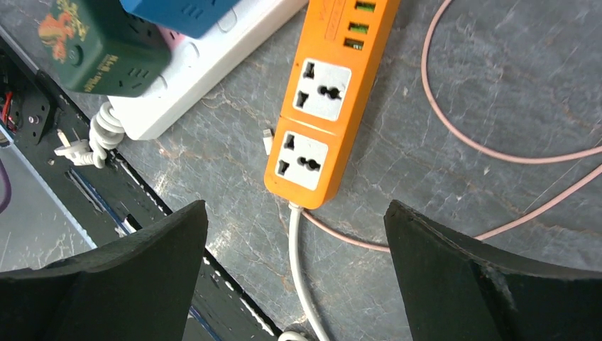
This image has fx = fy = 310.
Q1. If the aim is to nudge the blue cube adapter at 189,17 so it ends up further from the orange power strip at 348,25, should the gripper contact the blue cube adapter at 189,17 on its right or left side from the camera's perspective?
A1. Right

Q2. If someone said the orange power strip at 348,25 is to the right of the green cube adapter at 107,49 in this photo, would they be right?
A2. Yes

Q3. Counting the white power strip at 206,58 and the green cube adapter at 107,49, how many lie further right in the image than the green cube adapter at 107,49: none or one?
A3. One

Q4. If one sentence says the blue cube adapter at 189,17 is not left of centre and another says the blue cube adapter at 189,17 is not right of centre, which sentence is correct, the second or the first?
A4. The second

